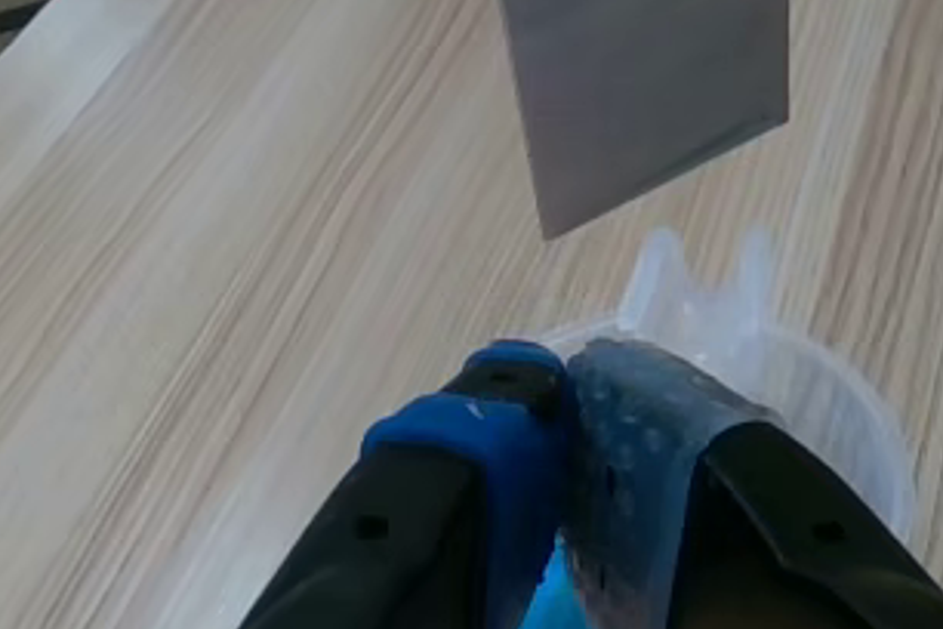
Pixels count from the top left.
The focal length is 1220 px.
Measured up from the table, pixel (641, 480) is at 8 inches.
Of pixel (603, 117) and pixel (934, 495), pixel (603, 117) is higher.
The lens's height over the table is 11 inches.
